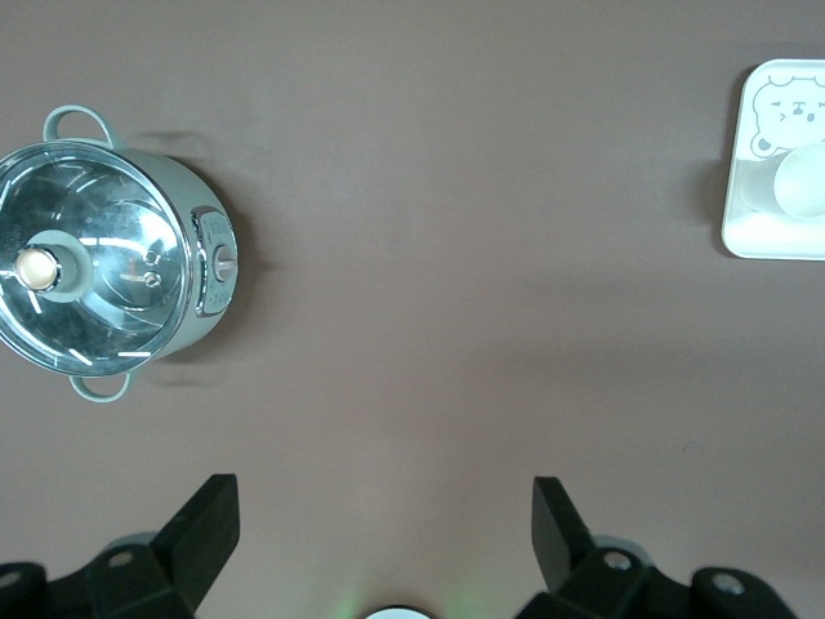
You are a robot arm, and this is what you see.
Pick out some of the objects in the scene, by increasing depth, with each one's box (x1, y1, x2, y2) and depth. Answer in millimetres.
- white round object: [14, 248, 59, 291]; 454 mm
- white round object: [773, 143, 825, 218]; 541 mm
- white cup: [739, 143, 825, 219]; 545 mm
- white bear tray: [722, 59, 825, 260]; 568 mm
- white electric cooking pot: [0, 106, 237, 402]; 591 mm

